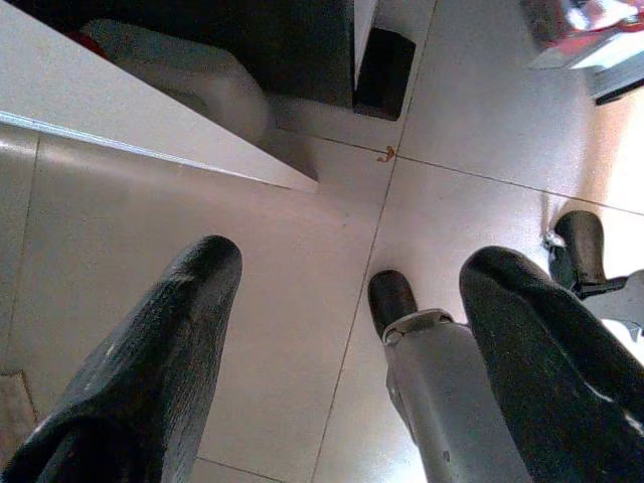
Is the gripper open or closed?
The gripper is open.

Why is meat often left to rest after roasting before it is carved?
Resting helps the meat keep more of its juices when it is cut.

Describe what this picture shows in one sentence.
A view down from a gripper with dark fingers shows a pale tiled floor, a white door or panel with a whitish container behind it, and grey parts with black rounded ends at the right.

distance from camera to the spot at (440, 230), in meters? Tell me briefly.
The range from the camera to the spot at (440, 230) is 0.625 meters.

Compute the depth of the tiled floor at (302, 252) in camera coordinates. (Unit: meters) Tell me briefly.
From the viewpoint of this photo, the tiled floor at (302, 252) is 0.647 meters away.

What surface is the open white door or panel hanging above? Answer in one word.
Floor

